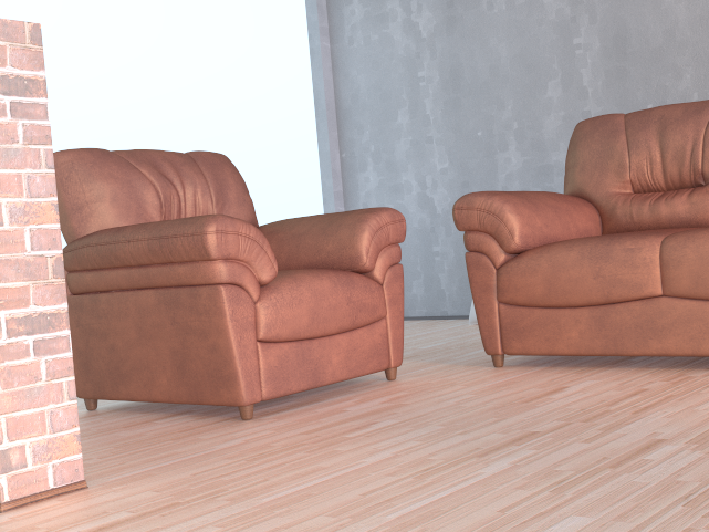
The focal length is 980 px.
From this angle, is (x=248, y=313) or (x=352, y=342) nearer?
(x=248, y=313)

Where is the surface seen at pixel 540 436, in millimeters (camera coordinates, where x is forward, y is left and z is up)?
(2348, -450, -412)

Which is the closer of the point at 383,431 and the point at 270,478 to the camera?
the point at 270,478

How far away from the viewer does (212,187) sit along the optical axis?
3.74m

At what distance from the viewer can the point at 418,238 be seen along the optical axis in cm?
595

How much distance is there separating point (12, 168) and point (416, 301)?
157 inches

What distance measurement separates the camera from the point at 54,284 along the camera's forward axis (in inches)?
88.9

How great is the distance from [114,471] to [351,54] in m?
4.22

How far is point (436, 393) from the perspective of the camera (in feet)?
10.3

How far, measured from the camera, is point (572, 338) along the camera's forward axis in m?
3.35

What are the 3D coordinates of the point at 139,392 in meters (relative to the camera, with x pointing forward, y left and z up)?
(3.25, 0.69, -0.41)

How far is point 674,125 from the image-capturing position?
150 inches

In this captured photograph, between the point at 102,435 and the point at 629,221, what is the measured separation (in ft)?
6.94

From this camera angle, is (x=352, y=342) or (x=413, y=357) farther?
(x=413, y=357)

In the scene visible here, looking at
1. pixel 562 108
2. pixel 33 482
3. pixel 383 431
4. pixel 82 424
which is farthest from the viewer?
pixel 562 108

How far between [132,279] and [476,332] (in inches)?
88.4

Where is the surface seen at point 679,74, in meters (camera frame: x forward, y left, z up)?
(4.79, -1.62, 0.96)

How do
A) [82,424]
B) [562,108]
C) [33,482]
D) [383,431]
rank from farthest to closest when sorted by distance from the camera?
[562,108] → [82,424] → [383,431] → [33,482]

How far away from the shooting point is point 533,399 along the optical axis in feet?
9.36

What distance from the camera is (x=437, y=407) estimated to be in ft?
9.46

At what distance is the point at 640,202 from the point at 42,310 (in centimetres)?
241

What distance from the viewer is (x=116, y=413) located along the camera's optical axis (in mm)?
3385

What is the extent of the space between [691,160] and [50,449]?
8.58 ft
